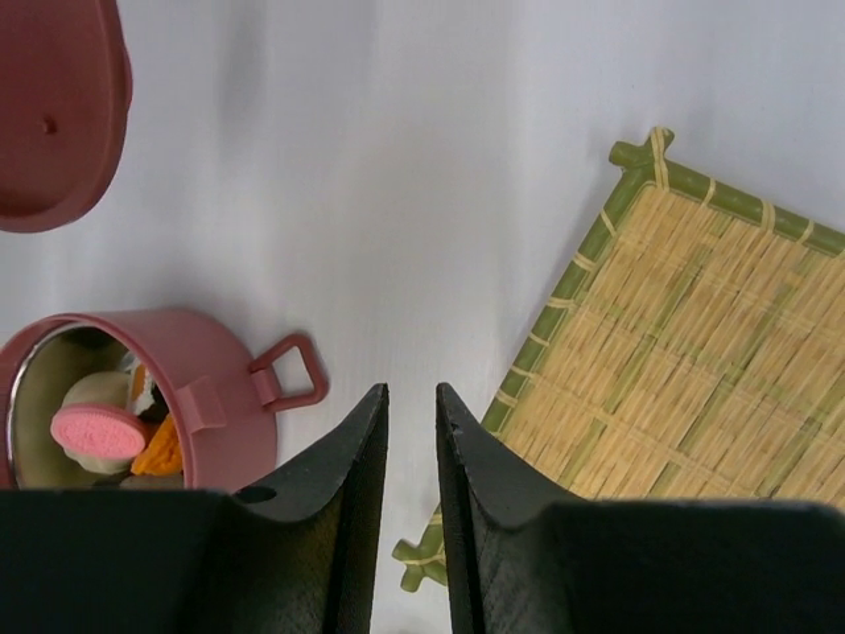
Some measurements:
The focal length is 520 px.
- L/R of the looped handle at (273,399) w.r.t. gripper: Left.
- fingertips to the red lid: 14 cm.
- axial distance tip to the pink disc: 5 cm.
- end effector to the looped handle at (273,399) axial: 7 cm.
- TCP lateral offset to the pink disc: Left 16 cm.
